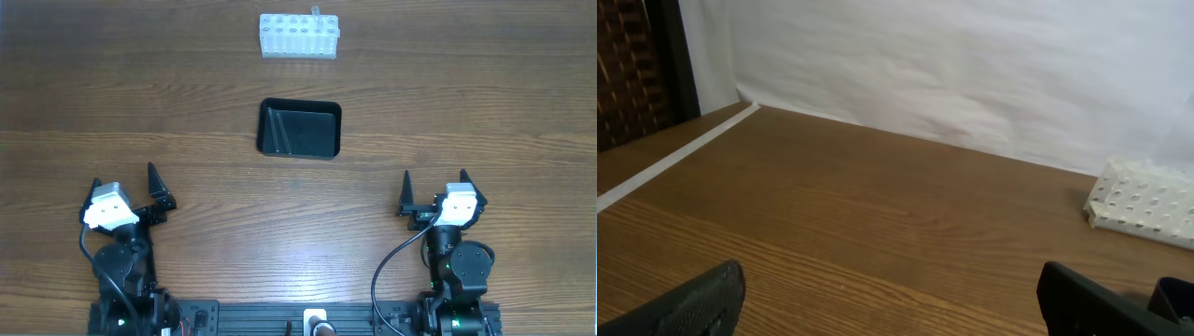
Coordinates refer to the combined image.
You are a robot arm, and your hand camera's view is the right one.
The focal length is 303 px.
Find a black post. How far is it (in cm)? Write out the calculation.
Pixel: (666, 56)
Edges: (659, 62), (689, 56)
Size in pixels = √((689 − 659)² + (62 − 56)²) = 31 px
Actual size ≈ 6.5 cm
Depth = focal length × actual size / size in pixels = 303 × 6.5 / 31 = 63.5 cm
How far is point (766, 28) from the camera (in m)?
0.644
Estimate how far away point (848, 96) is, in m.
0.661
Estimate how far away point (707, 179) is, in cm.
44.0
